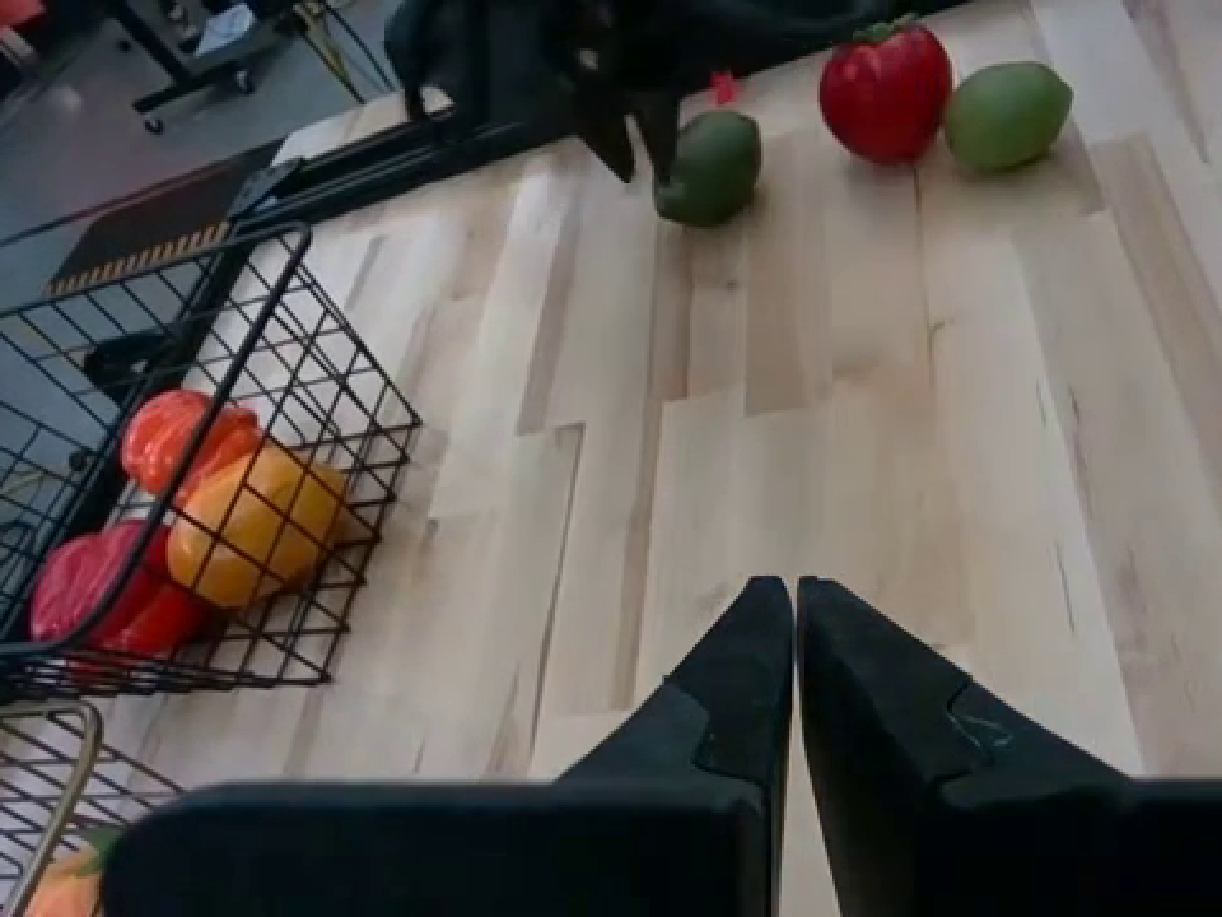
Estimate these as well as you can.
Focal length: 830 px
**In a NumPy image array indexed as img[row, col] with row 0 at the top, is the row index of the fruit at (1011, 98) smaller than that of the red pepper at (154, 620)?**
Yes.

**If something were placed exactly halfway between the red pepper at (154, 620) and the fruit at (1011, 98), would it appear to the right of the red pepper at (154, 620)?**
Yes.

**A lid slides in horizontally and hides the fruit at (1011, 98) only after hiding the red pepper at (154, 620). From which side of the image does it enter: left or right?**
Left.

